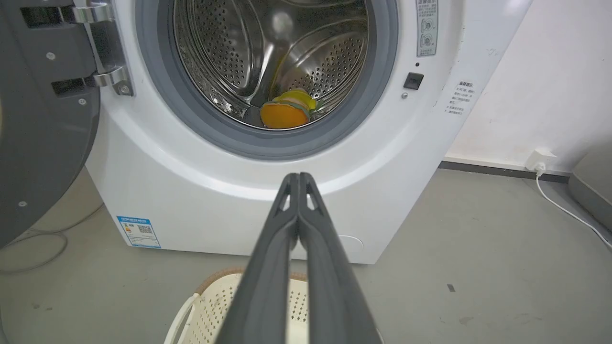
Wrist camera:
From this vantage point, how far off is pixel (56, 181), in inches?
11.8 in
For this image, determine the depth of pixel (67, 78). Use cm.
25.8 cm
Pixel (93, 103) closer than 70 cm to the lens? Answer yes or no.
Yes
